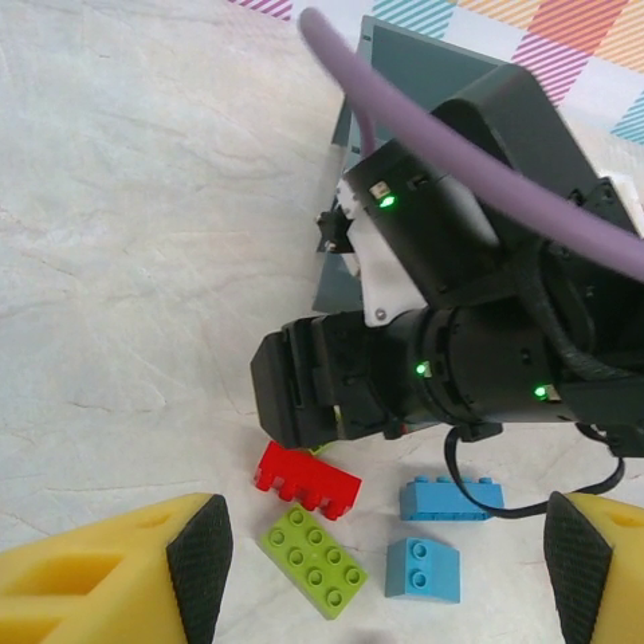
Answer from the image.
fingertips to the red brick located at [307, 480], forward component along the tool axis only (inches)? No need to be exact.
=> Looks like 7 inches.
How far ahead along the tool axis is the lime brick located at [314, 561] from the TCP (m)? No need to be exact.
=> 0.15 meters.
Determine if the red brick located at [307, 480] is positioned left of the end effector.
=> Yes
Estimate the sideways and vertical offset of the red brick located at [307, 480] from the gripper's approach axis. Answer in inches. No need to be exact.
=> Move the gripper 2 inches to the left and 6 inches down.
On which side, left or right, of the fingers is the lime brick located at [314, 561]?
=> Looks like left.
